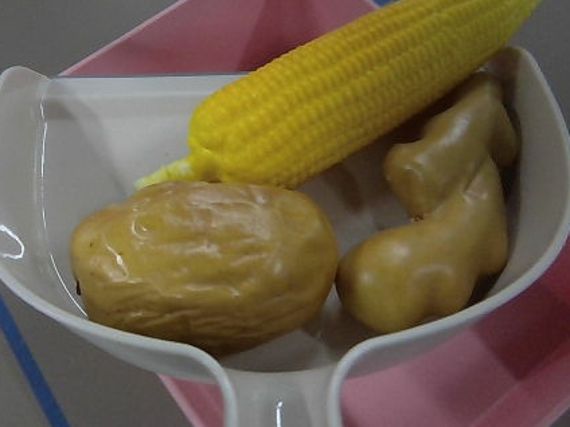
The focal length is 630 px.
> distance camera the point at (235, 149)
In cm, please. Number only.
20.2
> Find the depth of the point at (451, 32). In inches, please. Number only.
8.7
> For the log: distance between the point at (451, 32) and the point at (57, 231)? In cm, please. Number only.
15.6
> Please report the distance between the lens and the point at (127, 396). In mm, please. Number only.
406
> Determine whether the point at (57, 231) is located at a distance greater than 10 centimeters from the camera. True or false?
true
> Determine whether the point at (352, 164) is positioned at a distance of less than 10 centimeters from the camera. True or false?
false
